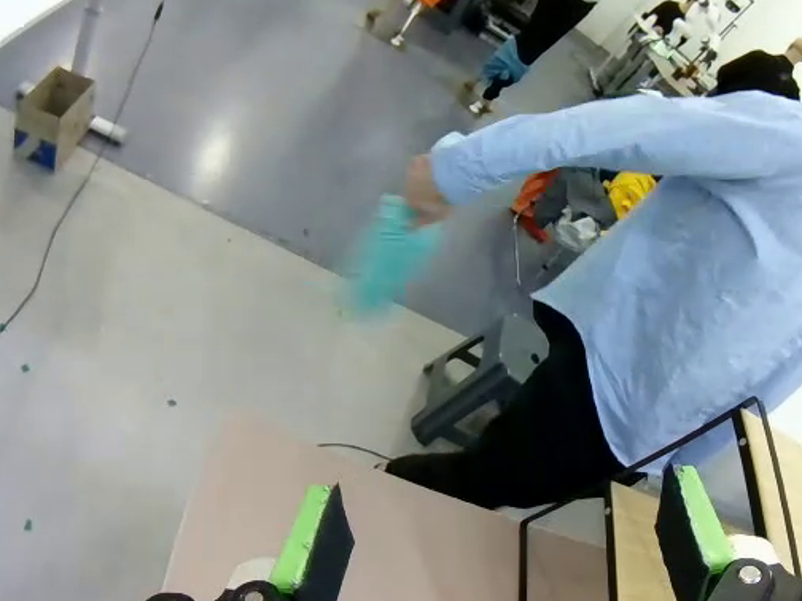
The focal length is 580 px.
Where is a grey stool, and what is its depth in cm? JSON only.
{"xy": [514, 345], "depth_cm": 163.8}
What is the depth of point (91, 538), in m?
1.109
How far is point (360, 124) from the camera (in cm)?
269.5
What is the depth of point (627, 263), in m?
0.812
